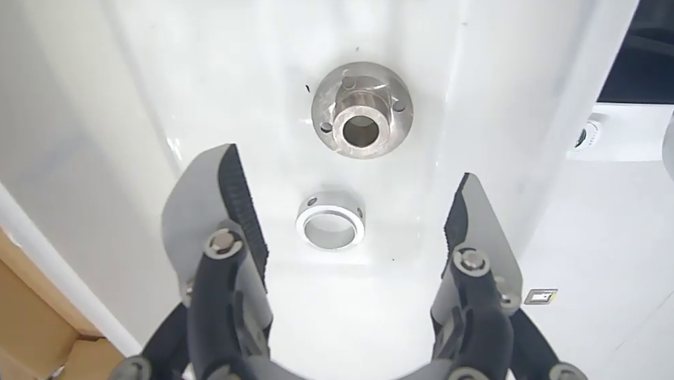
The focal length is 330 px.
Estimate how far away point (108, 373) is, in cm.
37.5
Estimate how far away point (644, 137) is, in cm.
54.4
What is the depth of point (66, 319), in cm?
38.5
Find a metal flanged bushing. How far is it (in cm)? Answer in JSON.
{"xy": [361, 106], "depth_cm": 15.8}
